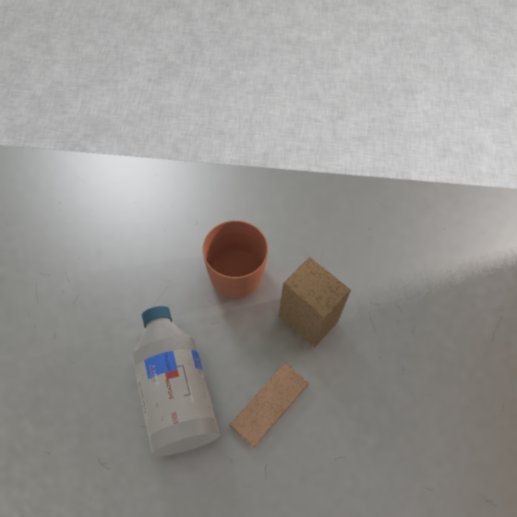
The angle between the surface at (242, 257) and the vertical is 89 degrees.
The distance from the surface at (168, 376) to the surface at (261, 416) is 4.3 in.
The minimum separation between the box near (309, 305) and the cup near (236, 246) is 1.4 in.
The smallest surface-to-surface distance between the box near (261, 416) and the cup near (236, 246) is 3.5 in.
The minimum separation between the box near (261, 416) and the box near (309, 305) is 1.5 in.
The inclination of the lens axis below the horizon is 63 degrees.
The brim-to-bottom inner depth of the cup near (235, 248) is 2.4 in.
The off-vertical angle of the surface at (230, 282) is 2 degrees.
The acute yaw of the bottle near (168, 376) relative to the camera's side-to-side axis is 73 degrees.
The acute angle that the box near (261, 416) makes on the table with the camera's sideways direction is 48 degrees.
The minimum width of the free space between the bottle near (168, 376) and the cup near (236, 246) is 2.2 in.
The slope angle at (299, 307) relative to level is 90 degrees.
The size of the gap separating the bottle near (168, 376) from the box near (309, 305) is 3.9 in.
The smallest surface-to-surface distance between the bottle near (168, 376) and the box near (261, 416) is 0.7 in.
